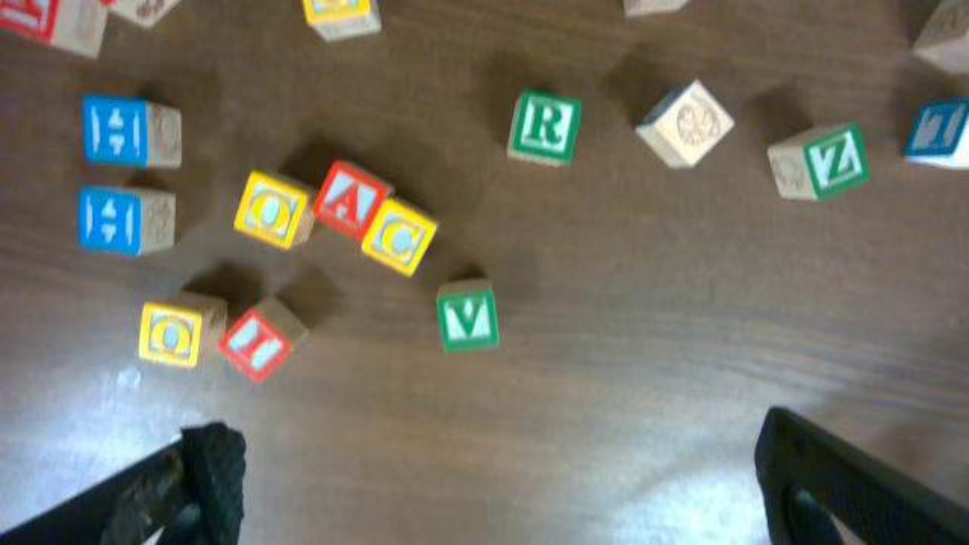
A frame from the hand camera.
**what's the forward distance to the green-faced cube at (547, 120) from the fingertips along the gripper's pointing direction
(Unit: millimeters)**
The green-faced cube at (547, 120): 182 millimeters.

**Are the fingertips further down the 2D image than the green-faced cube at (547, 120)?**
Yes.

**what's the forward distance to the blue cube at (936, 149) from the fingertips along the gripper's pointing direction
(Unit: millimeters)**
The blue cube at (936, 149): 194 millimeters.

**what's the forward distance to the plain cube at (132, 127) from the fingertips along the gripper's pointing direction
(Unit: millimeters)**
The plain cube at (132, 127): 173 millimeters.

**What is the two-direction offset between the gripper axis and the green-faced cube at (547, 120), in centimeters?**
Move 3.1 centimeters right and 3.3 centimeters up.

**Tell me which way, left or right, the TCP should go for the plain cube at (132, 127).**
It's left for the plain cube at (132, 127).

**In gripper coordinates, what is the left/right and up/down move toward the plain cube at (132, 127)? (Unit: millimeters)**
The gripper should go 172 millimeters left and 32 millimeters up.

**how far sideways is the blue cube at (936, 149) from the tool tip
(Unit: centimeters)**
Approximately 24.2 centimeters right.

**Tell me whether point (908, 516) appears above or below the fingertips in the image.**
In the image, point (908, 516) is below the fingertips.

